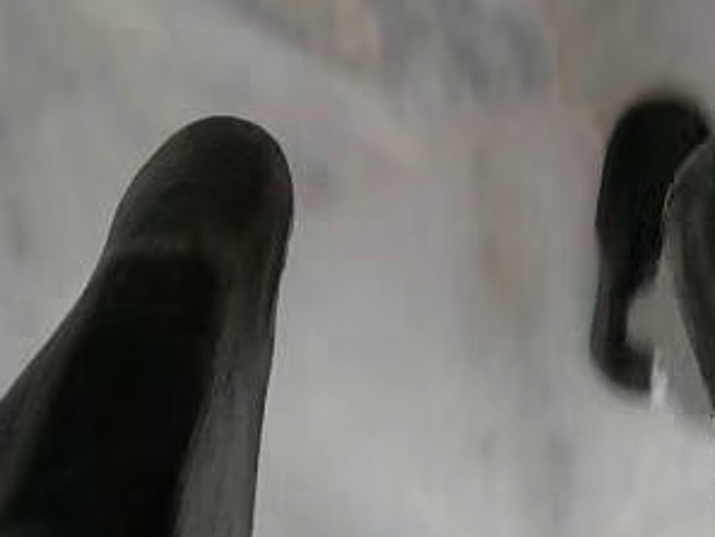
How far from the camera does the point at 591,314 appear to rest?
25.86 inches

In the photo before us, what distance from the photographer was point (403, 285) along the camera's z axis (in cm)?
67.3

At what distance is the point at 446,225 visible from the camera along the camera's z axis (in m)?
0.66

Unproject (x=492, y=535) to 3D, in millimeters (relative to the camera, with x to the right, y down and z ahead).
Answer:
(95, 184, 705)

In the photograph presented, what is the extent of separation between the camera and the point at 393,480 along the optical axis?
2.323 feet

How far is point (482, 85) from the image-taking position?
63.1 centimetres

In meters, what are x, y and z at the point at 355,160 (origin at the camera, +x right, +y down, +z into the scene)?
(-0.001, -0.074, 0.658)

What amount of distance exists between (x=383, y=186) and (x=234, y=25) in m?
0.15

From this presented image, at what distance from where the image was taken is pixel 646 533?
0.69 metres

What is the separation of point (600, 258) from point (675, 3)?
0.558 feet

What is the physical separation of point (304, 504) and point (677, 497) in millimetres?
260

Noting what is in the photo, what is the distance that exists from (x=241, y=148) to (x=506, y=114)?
55.8 centimetres

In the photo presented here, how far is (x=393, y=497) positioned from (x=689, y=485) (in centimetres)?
20.4

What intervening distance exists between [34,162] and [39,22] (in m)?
0.10

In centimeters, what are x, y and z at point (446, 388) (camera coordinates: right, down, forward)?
(6.2, 8.1, 68.6)

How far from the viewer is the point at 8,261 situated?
724mm

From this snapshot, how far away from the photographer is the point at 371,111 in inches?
25.48

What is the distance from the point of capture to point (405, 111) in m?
0.64
